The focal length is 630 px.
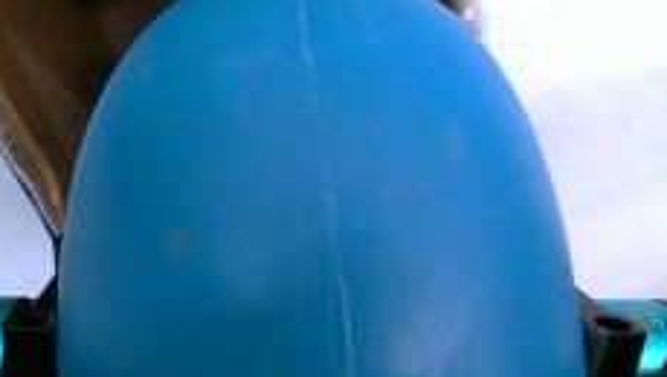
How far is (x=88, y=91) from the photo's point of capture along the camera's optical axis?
19.9 centimetres

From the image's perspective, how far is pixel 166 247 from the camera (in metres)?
0.067

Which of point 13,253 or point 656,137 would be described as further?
point 656,137

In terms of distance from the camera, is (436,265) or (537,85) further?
(537,85)

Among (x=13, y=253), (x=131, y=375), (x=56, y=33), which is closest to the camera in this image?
(x=131, y=375)

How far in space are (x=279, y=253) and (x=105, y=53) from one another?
0.215m

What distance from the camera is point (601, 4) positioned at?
0.317 metres

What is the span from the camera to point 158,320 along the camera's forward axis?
0.212 feet

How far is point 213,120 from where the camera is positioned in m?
0.072

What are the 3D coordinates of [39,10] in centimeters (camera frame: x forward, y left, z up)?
(17.7, 8.5, 5.2)

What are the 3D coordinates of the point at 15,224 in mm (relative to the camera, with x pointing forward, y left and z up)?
(296, 159, -17)

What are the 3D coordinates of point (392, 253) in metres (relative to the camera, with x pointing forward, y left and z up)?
(0.068, -0.006, -0.007)

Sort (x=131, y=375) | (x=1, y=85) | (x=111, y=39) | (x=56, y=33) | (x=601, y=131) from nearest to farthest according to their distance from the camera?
(x=131, y=375) < (x=1, y=85) < (x=56, y=33) < (x=111, y=39) < (x=601, y=131)

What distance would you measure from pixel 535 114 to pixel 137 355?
29.6 centimetres

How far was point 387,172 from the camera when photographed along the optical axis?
0.236 ft

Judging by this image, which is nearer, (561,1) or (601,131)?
(561,1)

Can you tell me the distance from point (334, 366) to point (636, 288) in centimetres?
36.0

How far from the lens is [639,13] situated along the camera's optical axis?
0.323 meters

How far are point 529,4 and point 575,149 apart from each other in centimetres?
7.8

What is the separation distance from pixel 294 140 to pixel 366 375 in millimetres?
27

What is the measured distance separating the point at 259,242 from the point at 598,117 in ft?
1.002

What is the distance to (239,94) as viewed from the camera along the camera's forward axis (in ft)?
0.242

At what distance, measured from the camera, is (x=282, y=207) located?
0.068 meters
